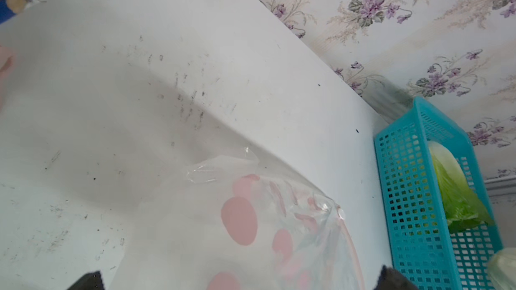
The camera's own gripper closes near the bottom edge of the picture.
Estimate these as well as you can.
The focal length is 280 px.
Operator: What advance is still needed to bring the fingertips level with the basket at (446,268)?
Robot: In the gripper's forward direction, the gap from the tips to the basket at (446,268) measures 20.9 cm.
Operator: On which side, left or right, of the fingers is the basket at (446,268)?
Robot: The side of the gripper that the basket at (446,268) is on is the right.
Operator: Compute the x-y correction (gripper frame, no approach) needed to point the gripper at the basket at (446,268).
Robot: The in-plane displacement from the gripper axis to the basket at (446,268) amounts to 29.1 cm right and 26.2 cm down.
